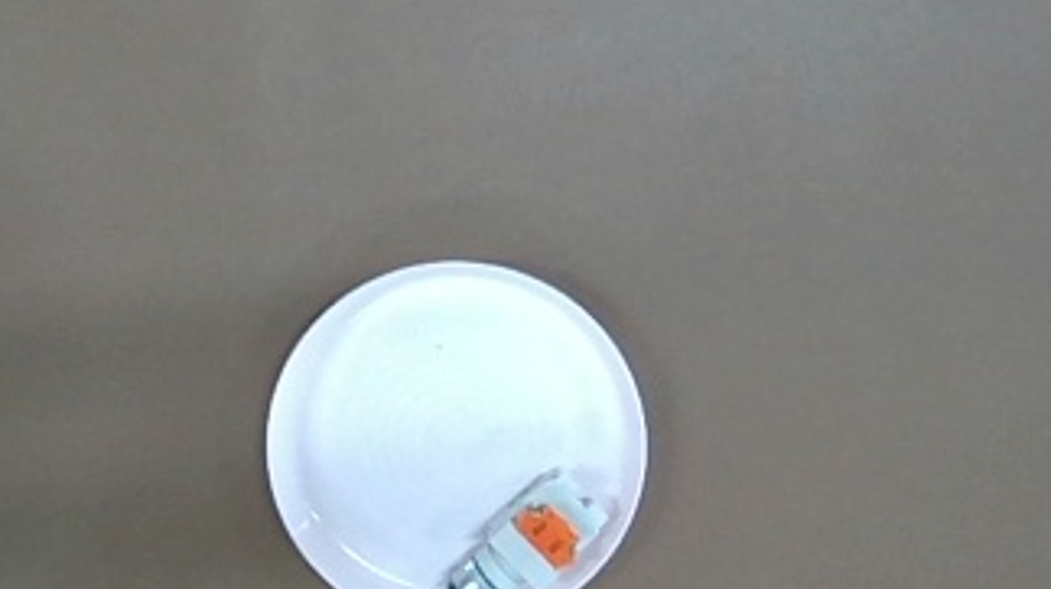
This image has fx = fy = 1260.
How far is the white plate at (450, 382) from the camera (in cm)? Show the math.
Actual size: about 18.4 cm
Opposite edges: (268, 447), (645, 447)
Size in pixels = 645 - 268 = 377 px
Distance = focal length * actual size / size in pixels = 1260 * 18.4 / 377 = 61.5 cm
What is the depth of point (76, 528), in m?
0.636
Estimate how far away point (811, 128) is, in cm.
60.9
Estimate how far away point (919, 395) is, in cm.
62.7
